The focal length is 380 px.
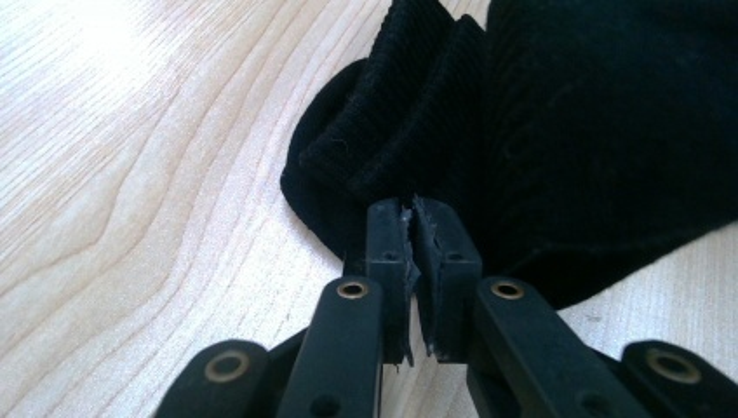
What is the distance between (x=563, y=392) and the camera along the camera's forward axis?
4.8cm

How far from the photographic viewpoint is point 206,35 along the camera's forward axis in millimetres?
148

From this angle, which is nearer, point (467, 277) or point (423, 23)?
point (467, 277)

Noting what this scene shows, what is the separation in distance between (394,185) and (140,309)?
76mm

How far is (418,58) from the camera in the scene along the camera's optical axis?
0.101 m

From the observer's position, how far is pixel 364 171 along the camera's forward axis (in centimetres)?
9.4

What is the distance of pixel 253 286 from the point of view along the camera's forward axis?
0.350 feet

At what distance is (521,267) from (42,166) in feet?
0.468

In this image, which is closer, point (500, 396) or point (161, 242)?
point (500, 396)

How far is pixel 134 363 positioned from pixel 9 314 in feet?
0.118

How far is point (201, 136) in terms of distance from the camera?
0.416ft

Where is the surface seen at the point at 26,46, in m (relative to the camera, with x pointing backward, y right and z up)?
(-0.137, -0.125, 0.059)

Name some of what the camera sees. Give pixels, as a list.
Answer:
- cloth [557,140]

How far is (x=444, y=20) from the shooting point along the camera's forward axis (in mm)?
108

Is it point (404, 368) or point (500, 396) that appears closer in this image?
point (500, 396)

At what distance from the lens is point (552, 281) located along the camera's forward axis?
8.6 centimetres

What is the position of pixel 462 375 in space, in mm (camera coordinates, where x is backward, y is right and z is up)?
(-101, 25, -45)

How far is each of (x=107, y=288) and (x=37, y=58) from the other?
95 mm
